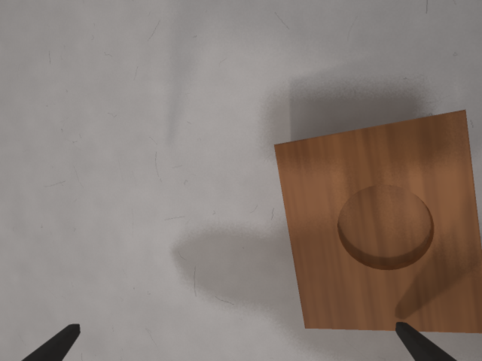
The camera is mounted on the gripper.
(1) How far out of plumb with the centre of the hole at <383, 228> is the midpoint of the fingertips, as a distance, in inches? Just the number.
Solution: 2.2
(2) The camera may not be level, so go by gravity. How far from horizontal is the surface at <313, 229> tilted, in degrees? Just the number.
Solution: 0
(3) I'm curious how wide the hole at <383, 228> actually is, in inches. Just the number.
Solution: 1.2
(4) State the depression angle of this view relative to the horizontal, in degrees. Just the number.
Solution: 69
